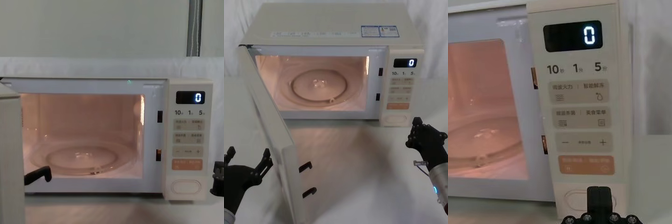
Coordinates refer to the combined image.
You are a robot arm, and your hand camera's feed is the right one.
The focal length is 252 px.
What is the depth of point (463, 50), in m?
0.56
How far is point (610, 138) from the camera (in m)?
0.25
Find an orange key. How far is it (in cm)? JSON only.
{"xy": [587, 164], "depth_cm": 26.0}
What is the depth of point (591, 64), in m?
0.23
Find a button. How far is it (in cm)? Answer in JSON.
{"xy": [577, 199], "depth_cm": 27.7}
